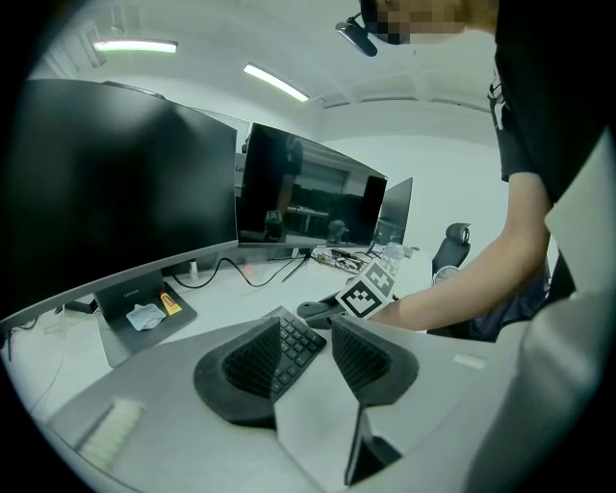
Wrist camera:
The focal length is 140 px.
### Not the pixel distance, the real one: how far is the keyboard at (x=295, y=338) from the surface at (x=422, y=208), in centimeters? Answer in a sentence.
The direct distance between the keyboard at (x=295, y=338) and the surface at (x=422, y=208) works out to 267.4 cm.

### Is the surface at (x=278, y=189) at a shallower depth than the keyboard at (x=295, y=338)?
No.

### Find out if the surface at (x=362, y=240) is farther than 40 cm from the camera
Yes.

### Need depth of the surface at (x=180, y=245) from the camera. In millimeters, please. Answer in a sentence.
From where the picture was taken, the surface at (x=180, y=245) is about 234 mm away.

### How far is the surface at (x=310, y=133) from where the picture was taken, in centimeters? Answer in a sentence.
Looking through the camera, the surface at (x=310, y=133) is about 304.0 cm away.

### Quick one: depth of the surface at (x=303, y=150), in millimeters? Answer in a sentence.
In this image, the depth of the surface at (x=303, y=150) is roughly 401 mm.

